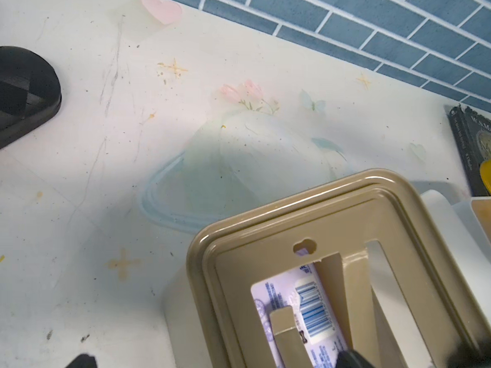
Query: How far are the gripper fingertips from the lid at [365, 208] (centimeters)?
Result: around 11.1 centimeters
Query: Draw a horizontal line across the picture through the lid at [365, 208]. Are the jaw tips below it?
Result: yes
